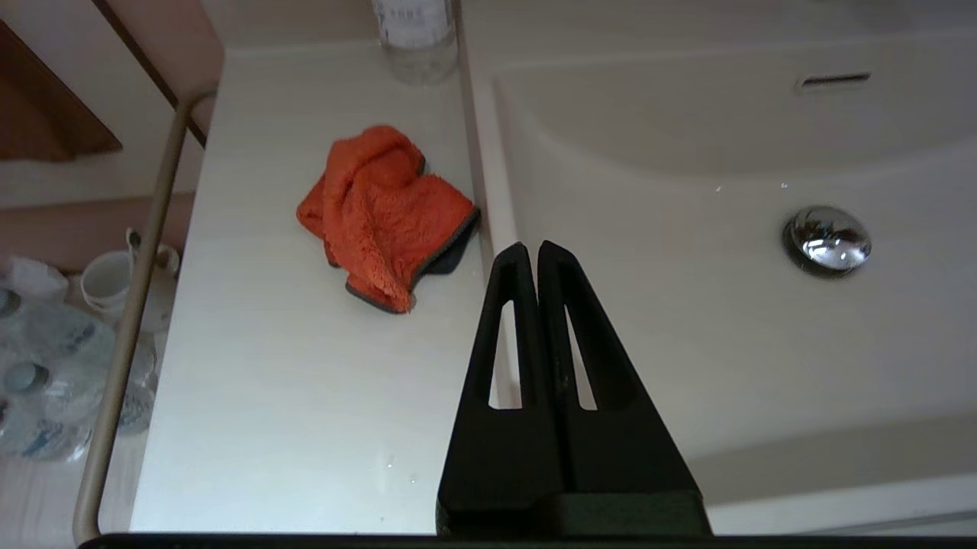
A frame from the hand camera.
Keeping the orange-red towel at (391,218) where it is, which way must the sink basin at (669,149) be moved to reach it, right or left?
Left.
Is the orange-red towel at (391,218) too wide for the robot's fingers, which open to 0.2 m?
No.
